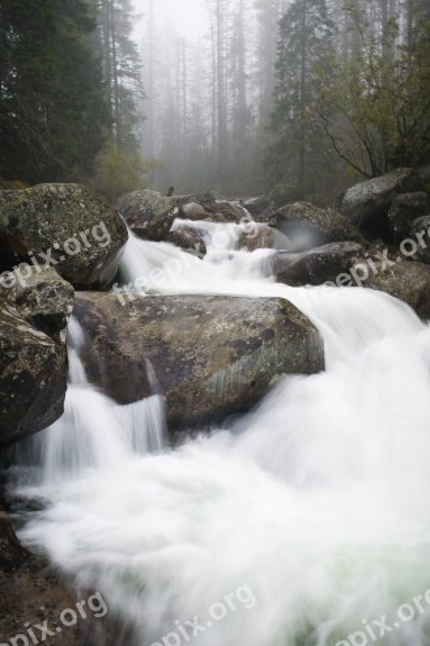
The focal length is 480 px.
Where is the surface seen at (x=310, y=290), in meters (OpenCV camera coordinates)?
(1.50, -0.51, 7.48)

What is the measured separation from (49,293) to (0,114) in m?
8.71

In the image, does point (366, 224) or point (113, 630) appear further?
point (366, 224)

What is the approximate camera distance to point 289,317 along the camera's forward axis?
5.05 metres

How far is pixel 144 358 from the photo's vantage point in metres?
4.80

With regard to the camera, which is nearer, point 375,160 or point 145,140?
point 375,160

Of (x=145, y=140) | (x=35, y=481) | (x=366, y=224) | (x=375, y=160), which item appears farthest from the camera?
(x=145, y=140)

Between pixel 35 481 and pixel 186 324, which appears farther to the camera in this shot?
pixel 186 324

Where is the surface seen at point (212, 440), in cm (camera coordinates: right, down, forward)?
(-2, 111, 459)

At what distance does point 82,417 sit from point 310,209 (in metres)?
7.67

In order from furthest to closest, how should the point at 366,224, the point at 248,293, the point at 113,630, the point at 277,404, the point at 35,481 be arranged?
the point at 366,224 → the point at 248,293 → the point at 277,404 → the point at 35,481 → the point at 113,630

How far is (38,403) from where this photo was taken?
3.51 meters

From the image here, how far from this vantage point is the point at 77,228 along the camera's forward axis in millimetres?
5940

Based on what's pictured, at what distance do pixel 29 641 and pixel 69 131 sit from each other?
1293 centimetres

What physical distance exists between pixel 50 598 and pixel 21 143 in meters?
12.4

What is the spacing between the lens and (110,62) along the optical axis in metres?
24.3

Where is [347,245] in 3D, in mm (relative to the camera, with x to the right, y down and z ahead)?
(2403, -1420, 8604)

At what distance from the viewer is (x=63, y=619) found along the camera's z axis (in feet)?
8.60

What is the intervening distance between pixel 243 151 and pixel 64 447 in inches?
1330

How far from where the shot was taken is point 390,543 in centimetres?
345

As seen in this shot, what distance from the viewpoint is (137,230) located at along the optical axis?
29.9 ft

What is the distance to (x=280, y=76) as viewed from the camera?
21.8 m

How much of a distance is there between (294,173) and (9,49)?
15.4 m
